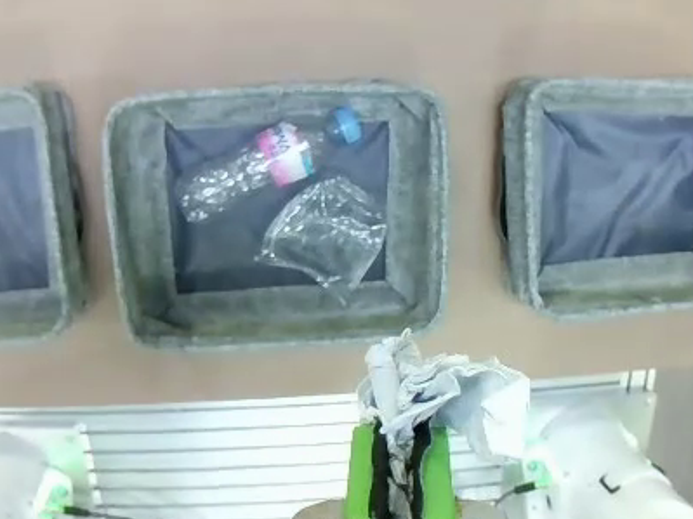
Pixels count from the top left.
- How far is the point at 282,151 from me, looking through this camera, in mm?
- 525 mm
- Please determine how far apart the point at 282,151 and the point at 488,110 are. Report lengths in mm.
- 211 mm
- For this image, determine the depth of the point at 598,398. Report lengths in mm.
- 843 mm
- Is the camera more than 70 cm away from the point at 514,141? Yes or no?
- no
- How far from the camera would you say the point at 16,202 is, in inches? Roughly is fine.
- 22 in
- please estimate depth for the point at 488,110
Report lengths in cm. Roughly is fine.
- 59 cm
